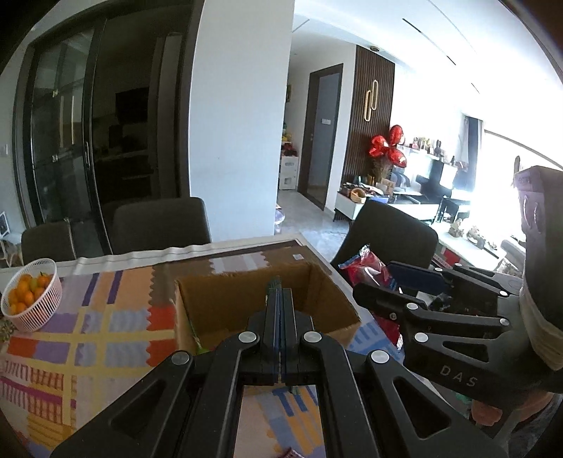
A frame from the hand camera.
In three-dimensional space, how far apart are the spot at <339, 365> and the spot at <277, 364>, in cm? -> 2.3 cm
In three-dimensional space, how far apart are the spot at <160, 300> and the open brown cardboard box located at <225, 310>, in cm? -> 20.2 cm
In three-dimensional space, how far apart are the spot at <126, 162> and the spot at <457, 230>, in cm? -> 425.8 cm
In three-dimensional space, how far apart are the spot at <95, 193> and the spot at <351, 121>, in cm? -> 256.6 cm
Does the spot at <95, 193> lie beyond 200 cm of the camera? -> No
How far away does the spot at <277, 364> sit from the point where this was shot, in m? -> 0.070 m
